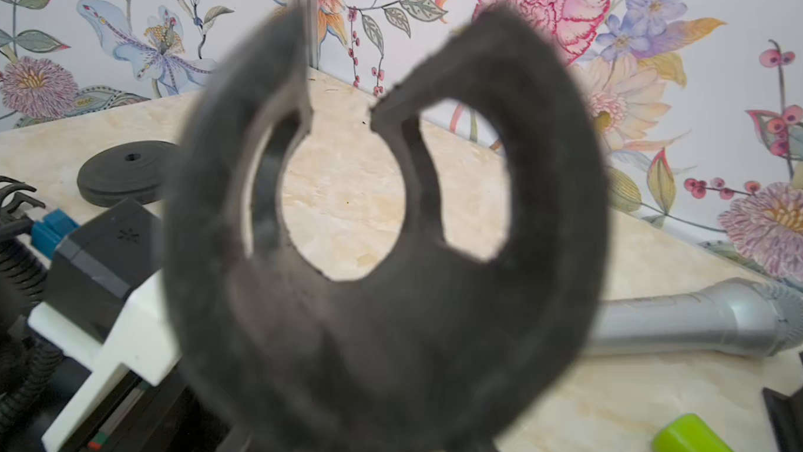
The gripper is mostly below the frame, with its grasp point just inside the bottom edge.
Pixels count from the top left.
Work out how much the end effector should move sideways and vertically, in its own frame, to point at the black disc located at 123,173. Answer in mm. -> 246 mm left, 61 mm down
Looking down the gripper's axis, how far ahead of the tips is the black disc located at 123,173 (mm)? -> 324 mm
